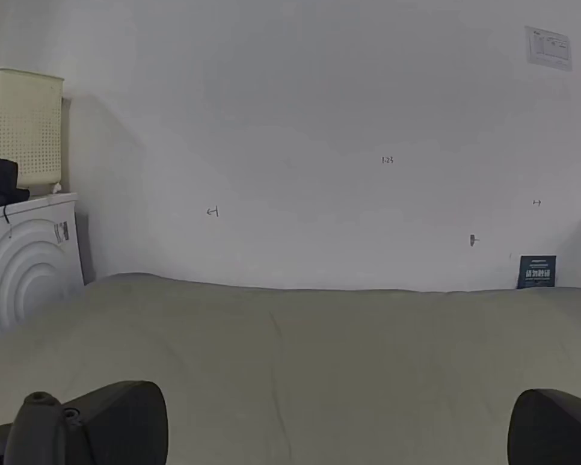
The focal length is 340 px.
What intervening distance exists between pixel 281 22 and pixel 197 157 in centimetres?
58.9

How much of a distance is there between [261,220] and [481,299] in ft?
2.715

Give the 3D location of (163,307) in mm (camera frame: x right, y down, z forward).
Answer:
(-392, 225, 996)

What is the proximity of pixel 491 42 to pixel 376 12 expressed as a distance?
0.449 m

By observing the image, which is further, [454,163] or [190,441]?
[454,163]

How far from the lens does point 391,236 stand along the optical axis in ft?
3.878

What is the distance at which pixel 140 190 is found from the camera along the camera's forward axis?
130.9cm

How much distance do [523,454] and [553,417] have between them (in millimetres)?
18

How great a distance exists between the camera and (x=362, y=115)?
3.696 feet

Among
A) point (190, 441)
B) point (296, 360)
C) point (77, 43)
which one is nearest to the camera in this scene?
point (190, 441)

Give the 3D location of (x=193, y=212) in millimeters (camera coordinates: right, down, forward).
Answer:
(-373, -75, 1283)

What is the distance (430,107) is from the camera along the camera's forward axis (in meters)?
1.085

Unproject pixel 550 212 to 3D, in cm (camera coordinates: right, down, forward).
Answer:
(100.7, -8.4, 106.8)

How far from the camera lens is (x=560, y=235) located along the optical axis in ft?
3.519

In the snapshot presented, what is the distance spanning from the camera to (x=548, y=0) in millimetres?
909

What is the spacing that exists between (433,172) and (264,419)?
3.196 ft

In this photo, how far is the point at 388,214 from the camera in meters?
1.171

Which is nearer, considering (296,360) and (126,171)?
(296,360)

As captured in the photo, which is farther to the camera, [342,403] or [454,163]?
[454,163]

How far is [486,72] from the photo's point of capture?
3.364 feet

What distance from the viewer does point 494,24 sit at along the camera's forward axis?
982 mm

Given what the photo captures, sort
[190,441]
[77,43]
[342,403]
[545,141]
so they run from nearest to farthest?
[190,441] < [342,403] < [545,141] < [77,43]

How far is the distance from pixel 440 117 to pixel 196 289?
105.9cm
